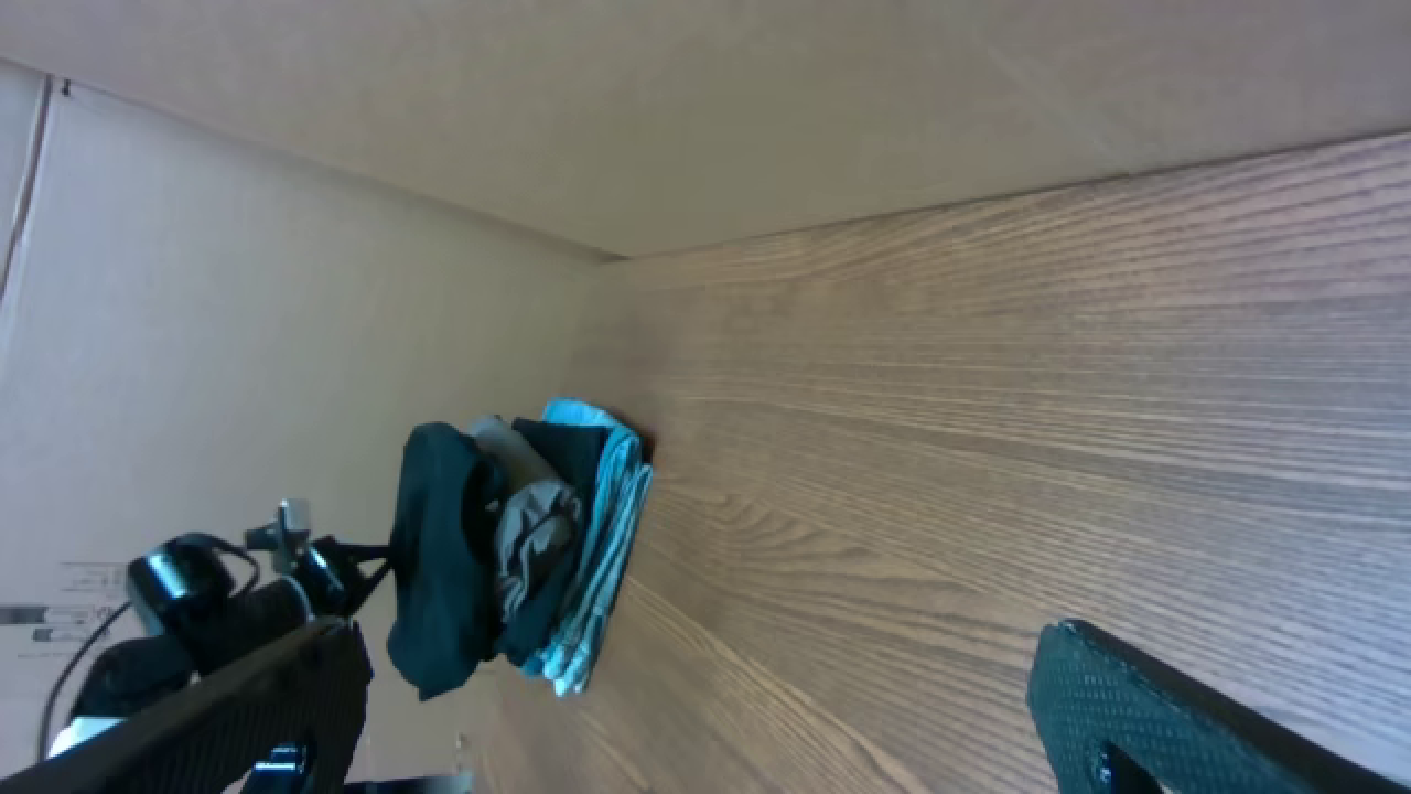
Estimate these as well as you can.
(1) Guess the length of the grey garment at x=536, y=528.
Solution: 11.7 cm
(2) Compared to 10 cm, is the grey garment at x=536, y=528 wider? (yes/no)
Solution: no
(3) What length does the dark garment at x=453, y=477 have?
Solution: 28.4 cm
